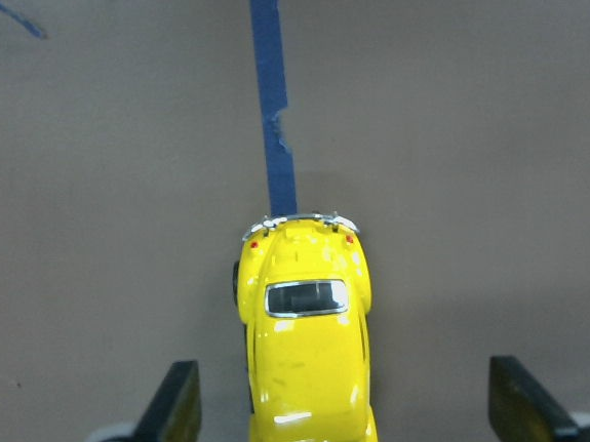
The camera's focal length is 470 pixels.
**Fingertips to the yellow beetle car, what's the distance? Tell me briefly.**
Distance is 3.1 cm.

